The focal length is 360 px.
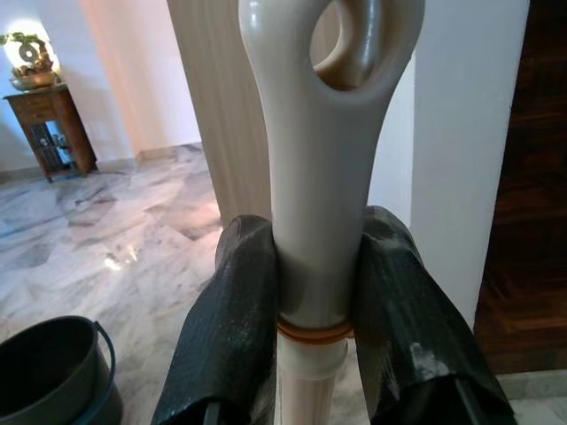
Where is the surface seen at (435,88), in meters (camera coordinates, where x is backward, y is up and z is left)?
(-0.492, 0.169, -0.204)

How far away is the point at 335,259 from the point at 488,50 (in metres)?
0.505

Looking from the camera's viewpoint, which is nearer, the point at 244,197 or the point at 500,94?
the point at 500,94

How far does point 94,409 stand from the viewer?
843 mm

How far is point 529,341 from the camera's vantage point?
31.70 inches

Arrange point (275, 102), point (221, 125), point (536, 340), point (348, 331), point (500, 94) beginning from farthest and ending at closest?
point (221, 125)
point (536, 340)
point (500, 94)
point (348, 331)
point (275, 102)

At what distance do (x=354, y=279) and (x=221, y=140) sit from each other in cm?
96.5

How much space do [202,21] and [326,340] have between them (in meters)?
0.944

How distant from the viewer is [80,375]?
32.11 inches

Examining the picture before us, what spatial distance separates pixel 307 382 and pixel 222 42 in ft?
3.020

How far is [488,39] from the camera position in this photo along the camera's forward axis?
17.85 inches

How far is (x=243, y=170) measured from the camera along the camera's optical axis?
104.9 cm

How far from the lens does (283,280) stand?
8.3 cm

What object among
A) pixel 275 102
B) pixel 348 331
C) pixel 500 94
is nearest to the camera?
pixel 275 102

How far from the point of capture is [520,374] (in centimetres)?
82.4

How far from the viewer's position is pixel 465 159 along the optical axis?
53.8cm

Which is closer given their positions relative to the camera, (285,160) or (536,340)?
(285,160)

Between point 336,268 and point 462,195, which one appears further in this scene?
point 462,195

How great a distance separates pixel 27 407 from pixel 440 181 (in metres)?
0.939

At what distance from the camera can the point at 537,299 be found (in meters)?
0.867

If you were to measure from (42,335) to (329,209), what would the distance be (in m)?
1.133

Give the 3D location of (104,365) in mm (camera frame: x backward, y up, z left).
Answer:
(-884, -377, 445)

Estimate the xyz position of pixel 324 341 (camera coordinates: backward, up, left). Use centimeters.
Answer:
(-8.8, -3.2, -0.9)
